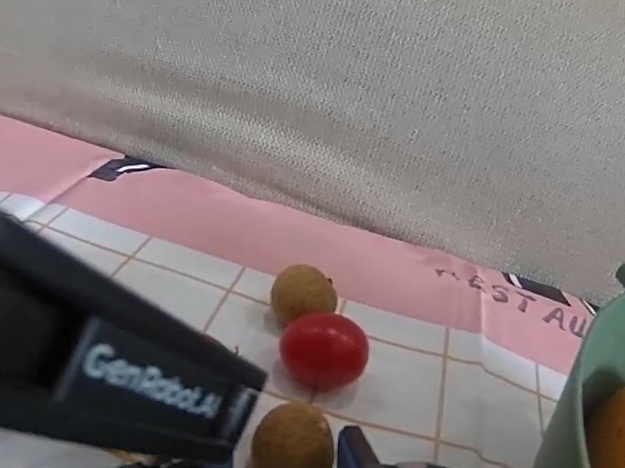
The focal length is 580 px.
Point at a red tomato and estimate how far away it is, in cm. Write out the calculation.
Position in the image: (322, 349)
Endpoints: (279, 351), (368, 351)
Size in the image = 368 - 279 = 89 px
True size ≈ 3.2 cm
Distance = focal length × true size / size in the image = 580 × 3.2 / 89 = 20.9 cm
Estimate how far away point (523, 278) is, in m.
0.34
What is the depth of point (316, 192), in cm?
35.9
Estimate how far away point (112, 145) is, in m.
0.38
